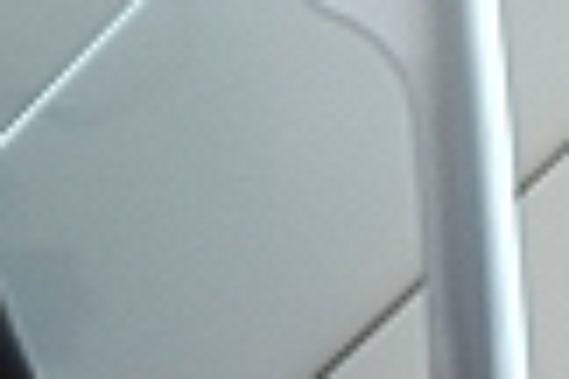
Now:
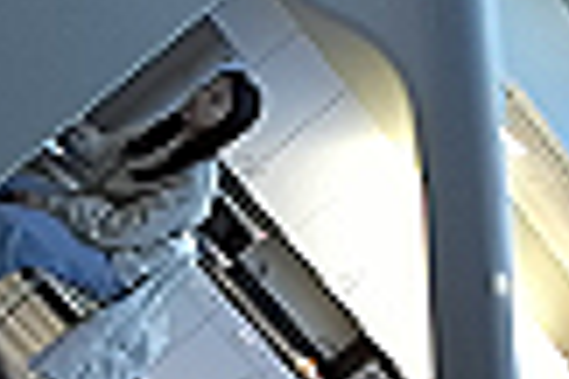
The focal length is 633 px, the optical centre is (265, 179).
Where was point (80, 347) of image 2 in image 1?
out of view
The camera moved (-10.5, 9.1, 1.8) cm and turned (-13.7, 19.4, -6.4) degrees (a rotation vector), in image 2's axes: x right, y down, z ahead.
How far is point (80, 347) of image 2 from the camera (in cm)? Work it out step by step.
Same point in image 1: out of view, so can't triangulate
Estimated depth: about 211.8 cm
